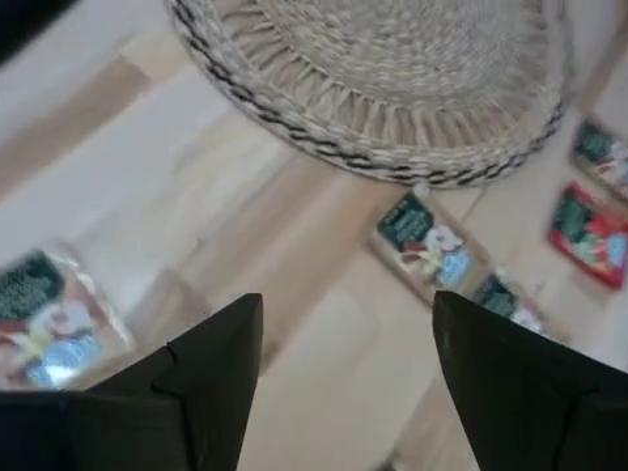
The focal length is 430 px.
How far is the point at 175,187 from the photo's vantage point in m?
0.263

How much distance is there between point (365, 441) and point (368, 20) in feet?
1.020

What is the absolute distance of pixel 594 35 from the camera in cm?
42.6

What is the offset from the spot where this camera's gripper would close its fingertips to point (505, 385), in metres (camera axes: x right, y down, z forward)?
(0.024, 0.006, -0.036)

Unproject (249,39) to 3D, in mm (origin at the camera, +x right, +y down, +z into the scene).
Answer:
(-47, -142, 307)

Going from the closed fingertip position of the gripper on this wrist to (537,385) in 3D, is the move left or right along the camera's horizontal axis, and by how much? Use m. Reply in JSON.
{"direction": "right", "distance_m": 0.025}

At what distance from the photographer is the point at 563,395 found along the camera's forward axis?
0.195 ft

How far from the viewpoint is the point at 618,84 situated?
412mm

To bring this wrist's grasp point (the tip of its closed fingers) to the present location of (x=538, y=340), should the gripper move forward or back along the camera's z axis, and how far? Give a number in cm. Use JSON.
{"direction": "back", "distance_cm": 3.3}

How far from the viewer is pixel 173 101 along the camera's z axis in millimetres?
281

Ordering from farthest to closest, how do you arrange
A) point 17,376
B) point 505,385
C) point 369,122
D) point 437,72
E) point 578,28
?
point 578,28 > point 437,72 > point 369,122 > point 17,376 > point 505,385

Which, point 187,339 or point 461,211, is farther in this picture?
point 461,211

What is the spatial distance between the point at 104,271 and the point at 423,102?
0.843 feet

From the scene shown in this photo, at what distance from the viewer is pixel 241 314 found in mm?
91

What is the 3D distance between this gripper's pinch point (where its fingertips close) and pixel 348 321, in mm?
161

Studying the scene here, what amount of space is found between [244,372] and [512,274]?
27.3 centimetres

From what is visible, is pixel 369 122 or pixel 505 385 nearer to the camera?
pixel 505 385

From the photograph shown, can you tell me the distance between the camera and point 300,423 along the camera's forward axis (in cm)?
24.0

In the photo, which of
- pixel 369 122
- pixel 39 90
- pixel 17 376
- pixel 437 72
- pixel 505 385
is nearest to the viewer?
pixel 505 385

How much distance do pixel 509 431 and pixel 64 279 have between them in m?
0.231

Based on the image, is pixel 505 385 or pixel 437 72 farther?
pixel 437 72

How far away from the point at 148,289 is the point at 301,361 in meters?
0.098

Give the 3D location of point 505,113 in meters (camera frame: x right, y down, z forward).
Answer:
(0.160, -0.102, 0.353)

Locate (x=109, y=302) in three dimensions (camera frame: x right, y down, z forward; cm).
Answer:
(-11.3, 3.7, 23.2)

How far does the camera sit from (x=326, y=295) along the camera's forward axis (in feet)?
0.879

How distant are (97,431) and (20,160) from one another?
0.261 metres

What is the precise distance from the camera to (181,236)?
25.5 centimetres
